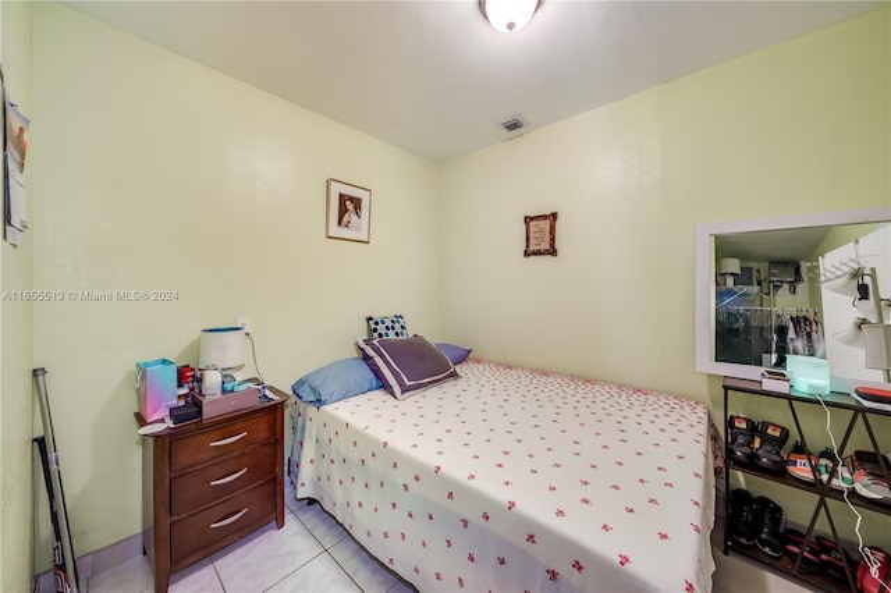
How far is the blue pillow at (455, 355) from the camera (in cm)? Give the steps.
Opposite edges: (434, 344), (470, 353)
Real size parallel to the image plane: about 31.5 cm
Apparent size = sqrt((470 - 434)^2 + (353 - 344)^2) = 37 px
Focal length: about 310 px
Distance from the camera = focal length * real size / apparent size = 310 * 31.5 / 37 = 263.9 cm
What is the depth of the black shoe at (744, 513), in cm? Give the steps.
Opposite edges: (743, 488), (743, 545)
Real size parallel to the image plane: about 28.4 cm
Apparent size = 545 - 488 = 57 px
Distance from the camera = focal length * real size / apparent size = 310 * 28.4 / 57 = 154.5 cm
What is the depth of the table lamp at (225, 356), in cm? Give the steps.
Opposite edges: (217, 326), (217, 395)
Real size parallel to the image plane: about 34.7 cm
Apparent size = 395 - 326 = 69 px
Distance from the camera = focal length * real size / apparent size = 310 * 34.7 / 69 = 155.9 cm
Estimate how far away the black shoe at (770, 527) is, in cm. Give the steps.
Opposite edges: (770, 498), (770, 557)
Real size parallel to the image plane: about 28.6 cm
Apparent size = 557 - 498 = 59 px
Distance from the camera = focal length * real size / apparent size = 310 * 28.6 / 59 = 150.3 cm
